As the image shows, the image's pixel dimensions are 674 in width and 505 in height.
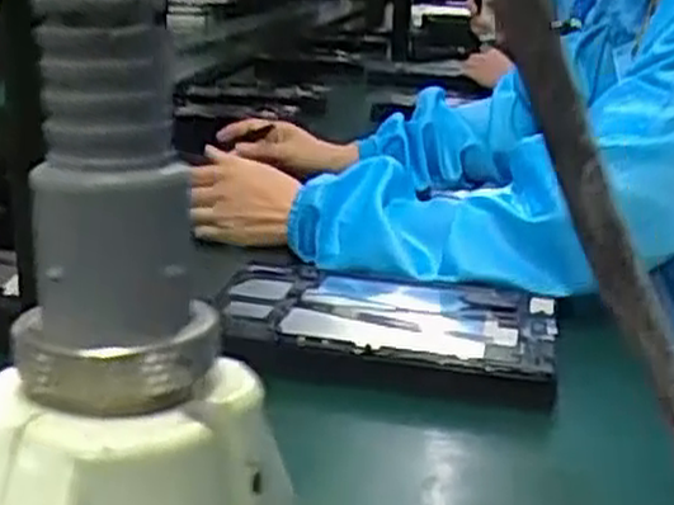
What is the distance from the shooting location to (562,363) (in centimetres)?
60.5

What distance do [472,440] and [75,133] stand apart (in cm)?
49.1

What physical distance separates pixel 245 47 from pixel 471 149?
1333mm

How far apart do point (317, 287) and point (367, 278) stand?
4.8 centimetres

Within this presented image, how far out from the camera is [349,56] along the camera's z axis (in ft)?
6.969

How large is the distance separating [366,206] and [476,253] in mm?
125

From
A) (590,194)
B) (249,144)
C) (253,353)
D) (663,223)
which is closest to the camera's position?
(590,194)

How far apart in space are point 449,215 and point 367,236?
0.072 meters

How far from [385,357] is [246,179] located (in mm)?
291

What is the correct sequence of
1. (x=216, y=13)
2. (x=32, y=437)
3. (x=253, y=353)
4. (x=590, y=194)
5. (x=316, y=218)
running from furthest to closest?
(x=216, y=13) → (x=316, y=218) → (x=253, y=353) → (x=590, y=194) → (x=32, y=437)

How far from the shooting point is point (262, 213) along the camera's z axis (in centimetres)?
86.9

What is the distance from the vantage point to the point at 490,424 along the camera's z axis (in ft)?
1.902

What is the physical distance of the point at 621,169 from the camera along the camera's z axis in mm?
707

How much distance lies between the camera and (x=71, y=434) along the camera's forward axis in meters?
0.090

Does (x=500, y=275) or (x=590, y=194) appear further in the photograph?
(x=500, y=275)

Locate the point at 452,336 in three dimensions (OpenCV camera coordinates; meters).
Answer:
(0.076, 0.056, 0.641)

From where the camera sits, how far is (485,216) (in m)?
0.752

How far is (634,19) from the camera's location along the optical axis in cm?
94.7

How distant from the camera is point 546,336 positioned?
64.3 centimetres

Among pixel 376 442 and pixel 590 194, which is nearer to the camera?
pixel 590 194

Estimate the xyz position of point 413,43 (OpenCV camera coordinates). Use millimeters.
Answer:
(177, -486, 2277)

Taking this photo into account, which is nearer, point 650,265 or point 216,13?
point 650,265

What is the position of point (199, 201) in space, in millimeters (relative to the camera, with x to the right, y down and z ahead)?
(-123, -46, 873)
